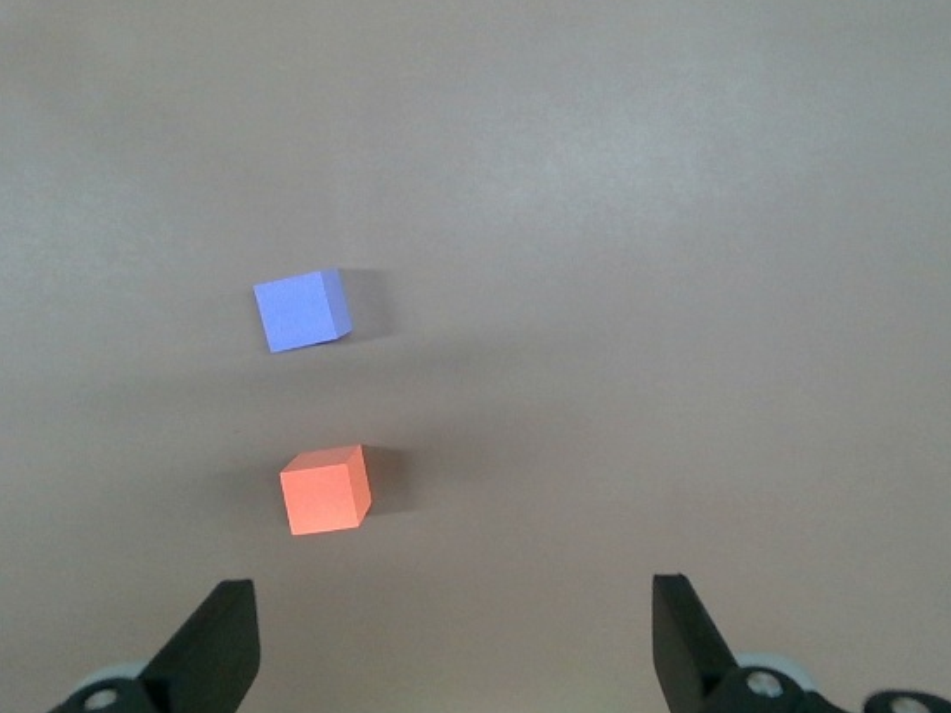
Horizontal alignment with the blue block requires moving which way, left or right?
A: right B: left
B: left
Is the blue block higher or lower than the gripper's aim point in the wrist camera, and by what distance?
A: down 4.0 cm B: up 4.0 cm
B: up 4.0 cm
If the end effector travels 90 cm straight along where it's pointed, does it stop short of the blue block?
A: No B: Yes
A: No
